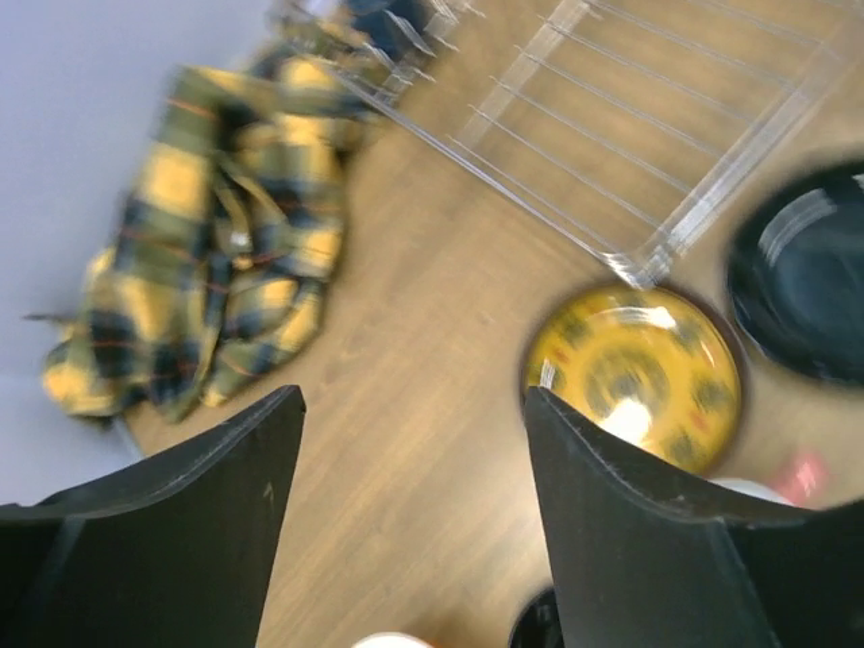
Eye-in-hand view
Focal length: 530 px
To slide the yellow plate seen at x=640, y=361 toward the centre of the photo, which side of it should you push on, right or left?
right
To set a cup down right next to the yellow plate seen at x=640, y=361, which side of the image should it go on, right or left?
right
